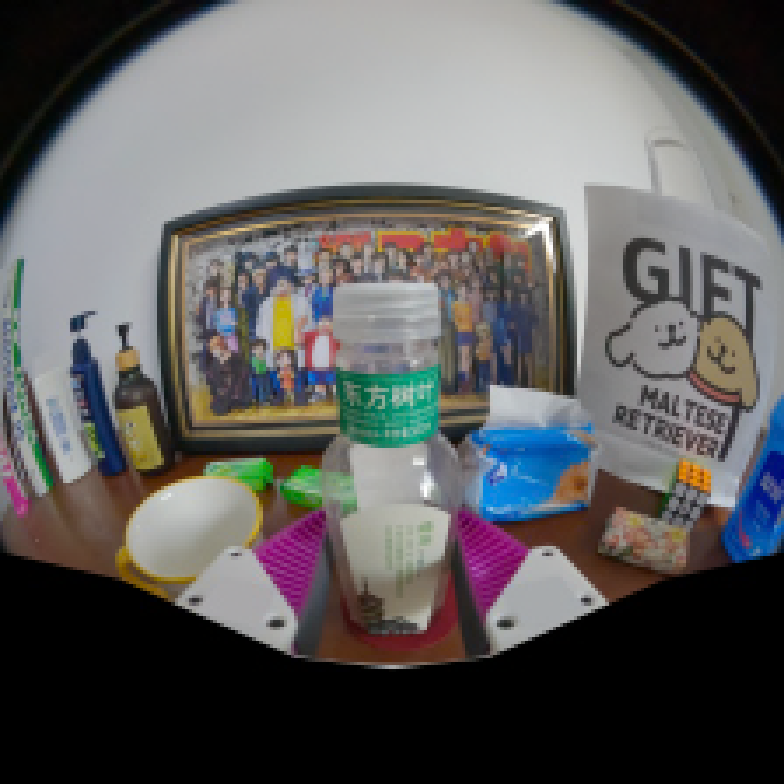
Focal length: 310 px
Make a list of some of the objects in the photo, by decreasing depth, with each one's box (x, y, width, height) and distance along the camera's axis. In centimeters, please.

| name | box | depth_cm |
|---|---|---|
| framed picture | [158, 186, 416, 266] | 34.9 |
| green snack package | [203, 458, 70, 36] | 30.5 |
| brown pump bottle | [116, 326, 59, 150] | 28.4 |
| green snack package | [280, 466, 77, 45] | 28.2 |
| blue tissue pack | [462, 424, 133, 98] | 24.6 |
| white yellow bowl | [116, 476, 146, 122] | 14.8 |

